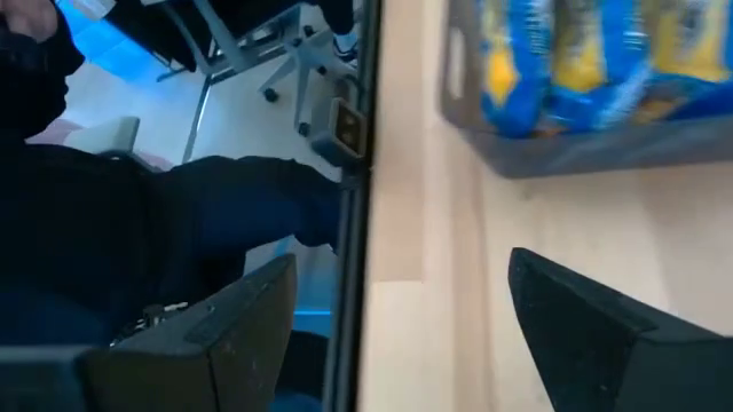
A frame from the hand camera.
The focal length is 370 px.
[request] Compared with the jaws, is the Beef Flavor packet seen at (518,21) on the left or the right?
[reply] Right for the Beef Flavor packet seen at (518,21).
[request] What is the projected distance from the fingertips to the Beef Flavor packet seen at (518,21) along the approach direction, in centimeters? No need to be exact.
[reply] Still 10 centimeters.
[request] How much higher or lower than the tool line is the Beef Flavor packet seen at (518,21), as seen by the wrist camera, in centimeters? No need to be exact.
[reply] Estimate: 8 centimeters up.
